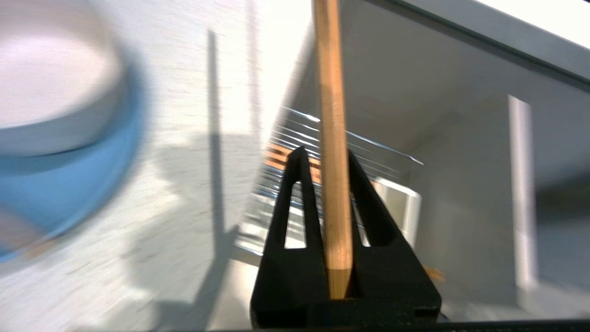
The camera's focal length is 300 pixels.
Camera-wise, point column 362, row 117 or point column 32, row 170, which is closer?
point column 32, row 170
Tell me how far into the scene point column 44, row 235 sits, measured from the camera. (in millimetres)
188 millimeters
please estimate depth for point column 61, row 148
(in millimetres)
203 millimeters
which is deeper point column 493, row 31 or point column 120, row 125
point column 493, row 31
Please compute the straight-line distance between point column 44, row 235 and point column 493, row 31. (in millimetres)
547 millimeters
Quick sanity check: point column 79, row 97 more than 110 millimeters out from the camera? (Y/N)
Y
Roughly how far is point column 61, row 148 from point column 120, row 125 in the actual scene? (in millimetres)
40 millimeters
